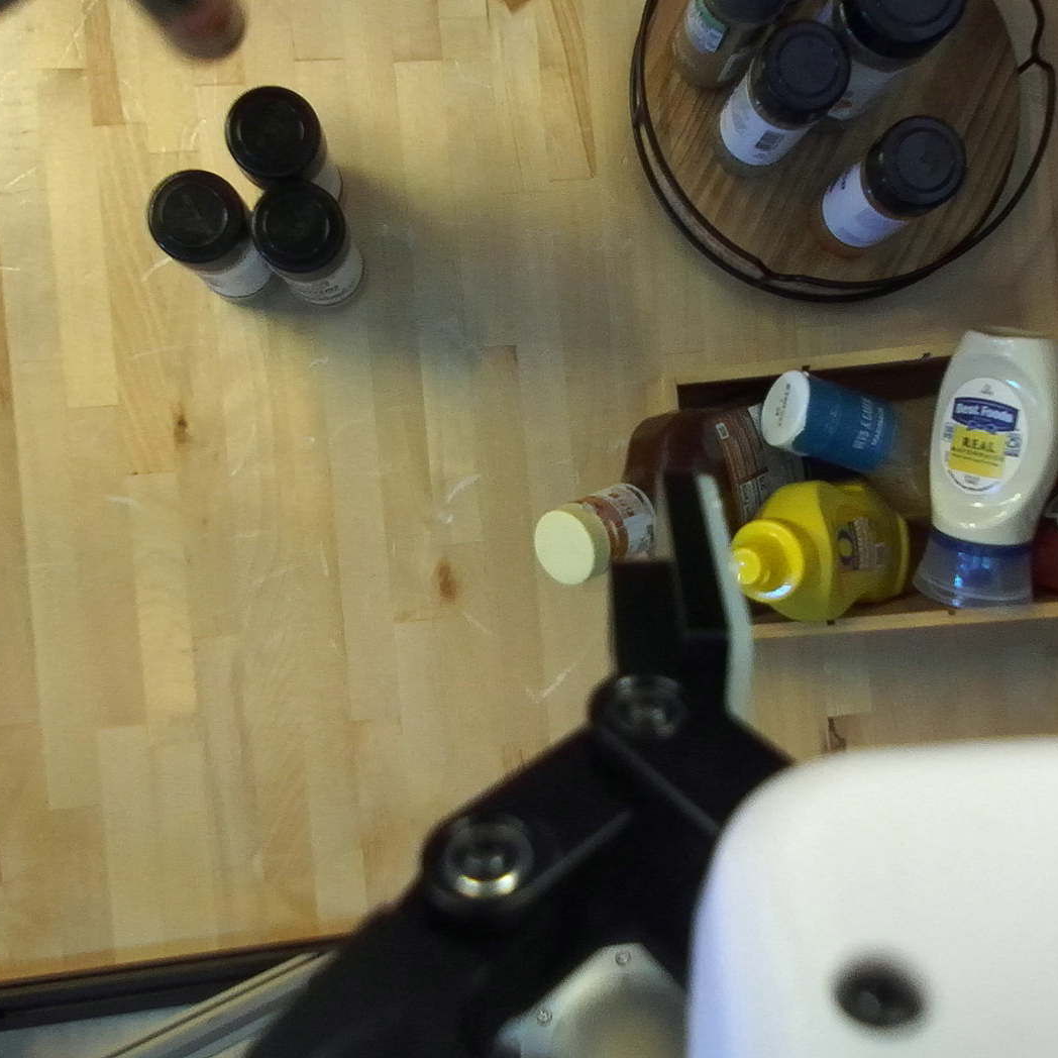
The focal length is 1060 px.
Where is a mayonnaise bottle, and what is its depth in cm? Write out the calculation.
Position in the image: (1001, 393)
Edges: (971, 605), (1016, 331)
Span in pixels = sqrt((1016 - 971)^2 + (605 - 331)^2) = 278 px
Physical span ≈ 13.7 cm
Distance from the camera = focal length * physical span / span in pixels = 1060 * 13.7 / 278 = 52.2 cm
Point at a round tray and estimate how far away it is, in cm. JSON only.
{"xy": [975, 83], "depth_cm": 62.5}
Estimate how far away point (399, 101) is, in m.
0.616
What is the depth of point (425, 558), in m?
0.618
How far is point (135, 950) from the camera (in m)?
0.600
